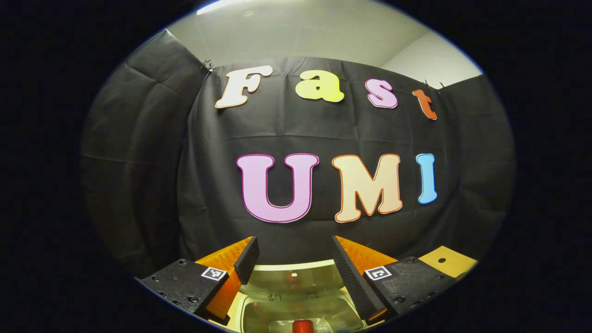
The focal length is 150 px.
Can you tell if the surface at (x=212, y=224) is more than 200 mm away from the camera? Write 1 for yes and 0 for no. 1
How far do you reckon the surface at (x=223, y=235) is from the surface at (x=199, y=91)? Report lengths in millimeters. 816 mm.
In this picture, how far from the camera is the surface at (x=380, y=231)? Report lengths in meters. 0.511 m.
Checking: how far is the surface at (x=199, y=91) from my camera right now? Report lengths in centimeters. 55.1 cm.
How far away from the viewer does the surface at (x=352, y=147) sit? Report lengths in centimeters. 54.6 cm.
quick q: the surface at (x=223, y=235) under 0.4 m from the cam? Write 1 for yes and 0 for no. 0
